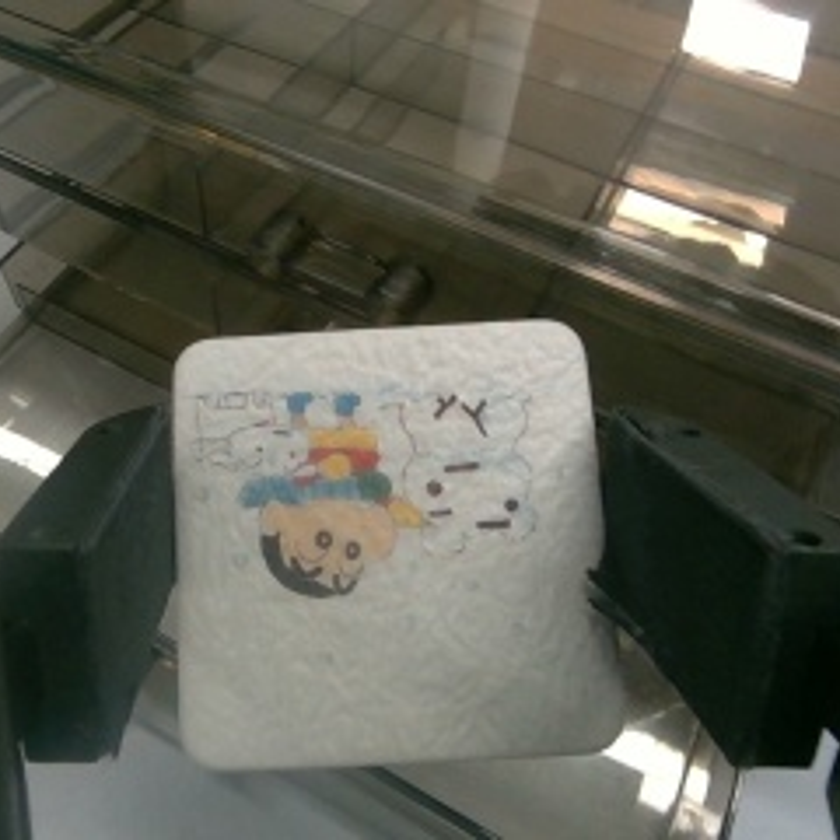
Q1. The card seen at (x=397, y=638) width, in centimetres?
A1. 4.8 centimetres

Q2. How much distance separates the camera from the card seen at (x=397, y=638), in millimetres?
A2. Somewhere near 83 millimetres.

